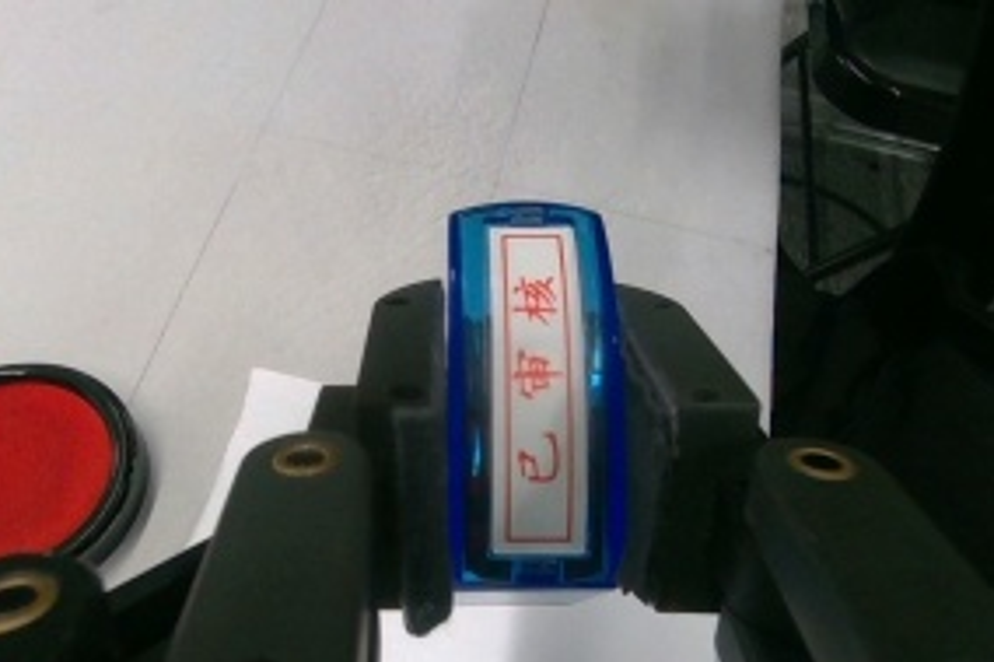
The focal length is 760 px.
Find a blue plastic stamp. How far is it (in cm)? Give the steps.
Pixel: (533, 306)
Endpoints: (537, 204), (537, 586)
Size in the image = 586 - 204 = 382 px
Actual size ≈ 5.4 cm
Depth = focal length · actual size / size in the image = 760 · 5.4 / 382 = 10.7 cm
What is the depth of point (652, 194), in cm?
28.8
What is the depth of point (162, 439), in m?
0.23
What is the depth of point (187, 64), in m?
0.30
